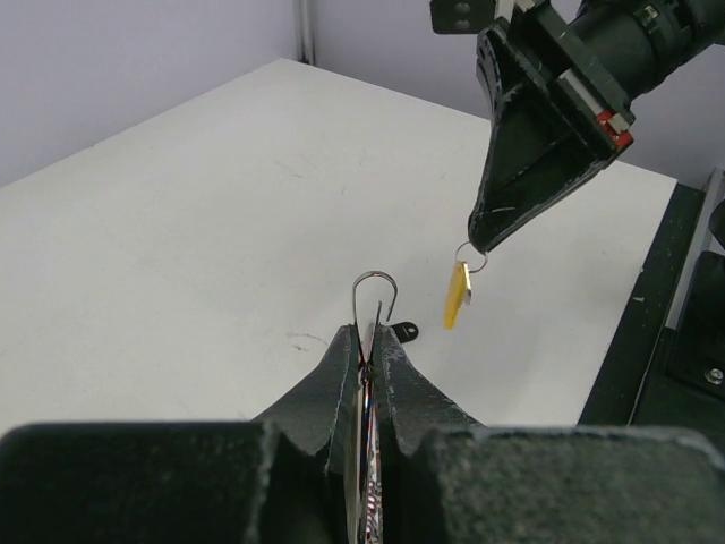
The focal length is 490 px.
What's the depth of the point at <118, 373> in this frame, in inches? It's 16.7 in away.
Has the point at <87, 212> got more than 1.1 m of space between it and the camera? Nope
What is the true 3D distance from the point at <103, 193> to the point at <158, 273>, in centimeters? That's roughly 18.0 cm.
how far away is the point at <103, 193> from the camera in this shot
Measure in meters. 0.615 m, roughly.
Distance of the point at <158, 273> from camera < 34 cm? Nope
